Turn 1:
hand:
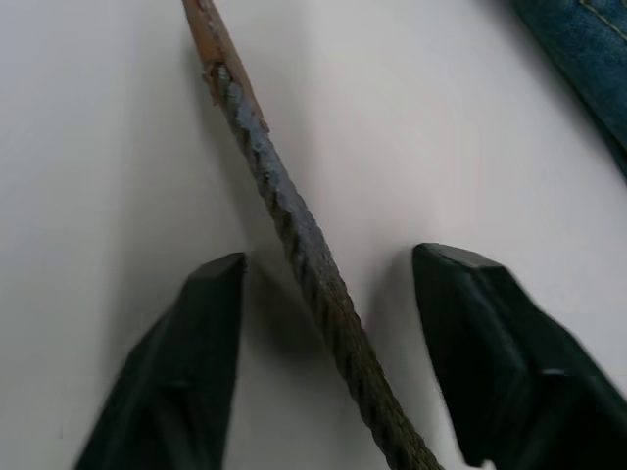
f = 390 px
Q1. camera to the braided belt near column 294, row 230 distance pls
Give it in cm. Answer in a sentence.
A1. The camera is separated from the braided belt near column 294, row 230 by 8.0 cm.

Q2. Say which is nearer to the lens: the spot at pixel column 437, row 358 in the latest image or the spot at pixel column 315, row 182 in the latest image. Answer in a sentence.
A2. Comparing how far the spot at pixel column 437, row 358 in the latest image and the spot at pixel column 315, row 182 in the latest image are from the camera, the nearer is the spot at pixel column 437, row 358 in the latest image.

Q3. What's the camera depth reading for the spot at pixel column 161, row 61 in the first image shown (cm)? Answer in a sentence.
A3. The spot at pixel column 161, row 61 in the first image shown appears at a camera distance of 10.2 cm.

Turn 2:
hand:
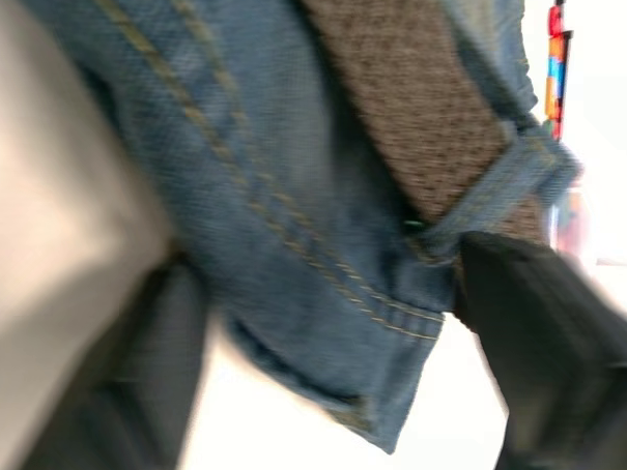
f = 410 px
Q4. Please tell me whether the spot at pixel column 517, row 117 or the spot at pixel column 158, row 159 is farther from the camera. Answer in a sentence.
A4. Of the spot at pixel column 517, row 117 and the spot at pixel column 158, row 159, the one farther from the camera is the spot at pixel column 517, row 117.

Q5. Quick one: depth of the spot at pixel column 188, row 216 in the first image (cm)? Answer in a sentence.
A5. Relative to the camera, the spot at pixel column 188, row 216 in the first image sits at a depth of 9.9 cm.

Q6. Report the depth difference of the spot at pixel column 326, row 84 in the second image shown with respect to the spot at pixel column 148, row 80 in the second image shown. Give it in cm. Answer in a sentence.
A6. Seen from the camera, the spot at pixel column 326, row 84 in the second image shown lies further off than the spot at pixel column 148, row 80 in the second image shown by about 3.5 cm.

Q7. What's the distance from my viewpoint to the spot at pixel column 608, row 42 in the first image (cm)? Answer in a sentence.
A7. The spot at pixel column 608, row 42 in the first image has a depth from the camera of 11.2 cm.

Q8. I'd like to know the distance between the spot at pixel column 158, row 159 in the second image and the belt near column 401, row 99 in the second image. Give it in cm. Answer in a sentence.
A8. Going straight from the spot at pixel column 158, row 159 in the second image to the belt near column 401, row 99 in the second image covers 6.5 cm.

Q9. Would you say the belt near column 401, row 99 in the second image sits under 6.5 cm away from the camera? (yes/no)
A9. No.

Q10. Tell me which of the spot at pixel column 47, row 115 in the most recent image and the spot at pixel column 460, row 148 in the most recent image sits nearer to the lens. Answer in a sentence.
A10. Comparing how far the spot at pixel column 47, row 115 in the most recent image and the spot at pixel column 460, row 148 in the most recent image are from the camera, the nearer is the spot at pixel column 47, row 115 in the most recent image.

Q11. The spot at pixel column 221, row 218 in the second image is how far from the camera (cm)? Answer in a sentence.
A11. The spot at pixel column 221, row 218 in the second image lies at roughly 8.0 cm from the camera.

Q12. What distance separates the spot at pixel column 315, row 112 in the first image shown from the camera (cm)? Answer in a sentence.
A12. The scene depth at the spot at pixel column 315, row 112 in the first image shown is 10.9 cm.

